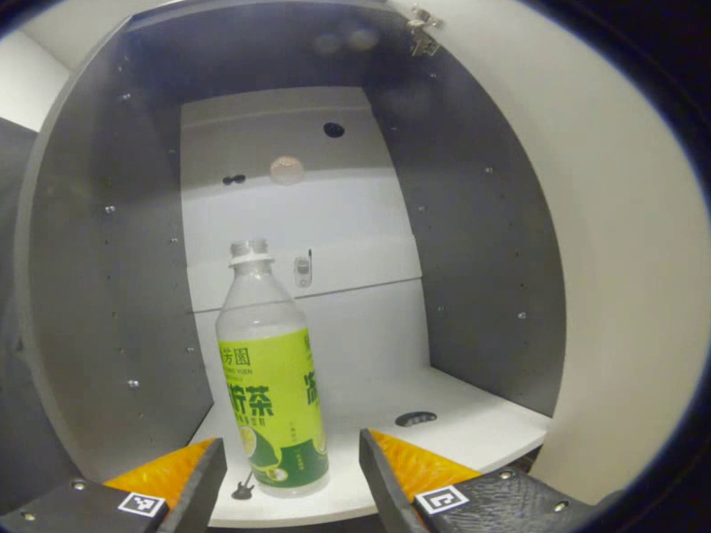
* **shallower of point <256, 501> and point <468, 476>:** Point <468, 476>
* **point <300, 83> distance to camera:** 47.8cm
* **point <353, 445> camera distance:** 25.0cm
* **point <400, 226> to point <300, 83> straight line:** 39.1cm
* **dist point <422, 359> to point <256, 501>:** 38.0cm
